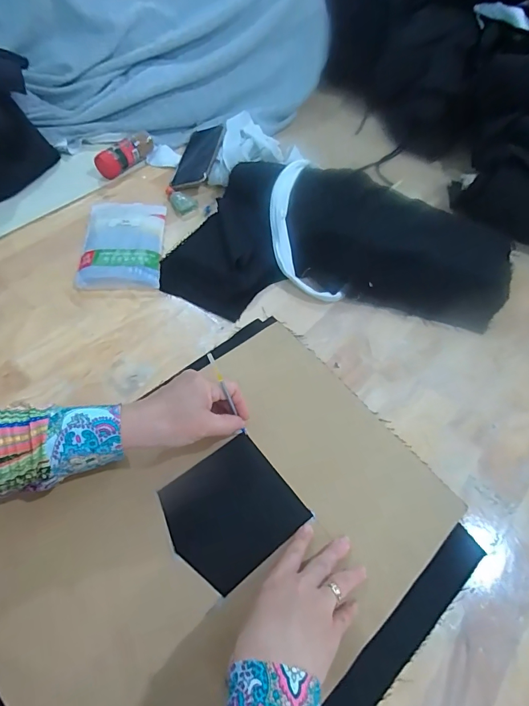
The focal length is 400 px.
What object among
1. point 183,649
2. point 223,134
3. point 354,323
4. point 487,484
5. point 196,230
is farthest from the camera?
point 223,134

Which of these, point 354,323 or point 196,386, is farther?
point 354,323

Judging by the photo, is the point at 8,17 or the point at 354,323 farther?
the point at 8,17

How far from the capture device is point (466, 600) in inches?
14.46

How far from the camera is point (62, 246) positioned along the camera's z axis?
597mm

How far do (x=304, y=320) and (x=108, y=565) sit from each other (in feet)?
1.170

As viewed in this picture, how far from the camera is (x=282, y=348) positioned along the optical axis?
509 millimetres

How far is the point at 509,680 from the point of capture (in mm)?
339

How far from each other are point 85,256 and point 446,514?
1.821 ft

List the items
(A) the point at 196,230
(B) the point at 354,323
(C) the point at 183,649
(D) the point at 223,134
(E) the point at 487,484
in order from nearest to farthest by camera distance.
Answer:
(C) the point at 183,649, (E) the point at 487,484, (B) the point at 354,323, (A) the point at 196,230, (D) the point at 223,134

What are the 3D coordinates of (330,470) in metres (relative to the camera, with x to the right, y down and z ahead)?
(0.072, 0.127, 0.429)

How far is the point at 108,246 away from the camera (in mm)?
573

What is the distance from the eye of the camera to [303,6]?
78.6cm

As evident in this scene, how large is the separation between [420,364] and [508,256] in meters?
0.228

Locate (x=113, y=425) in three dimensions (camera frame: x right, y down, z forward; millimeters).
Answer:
(-134, 64, 351)

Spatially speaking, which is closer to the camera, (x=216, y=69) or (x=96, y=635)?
(x=96, y=635)

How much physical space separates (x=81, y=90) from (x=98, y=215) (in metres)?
0.282

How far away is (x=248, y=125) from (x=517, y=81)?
46.6 cm

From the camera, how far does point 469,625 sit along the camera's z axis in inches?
14.10

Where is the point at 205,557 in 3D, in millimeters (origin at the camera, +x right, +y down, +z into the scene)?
(-56, 194, 375)

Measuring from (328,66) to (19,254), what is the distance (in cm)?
73.0

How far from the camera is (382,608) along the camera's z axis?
13.98 inches

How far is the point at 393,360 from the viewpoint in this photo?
1.657 feet
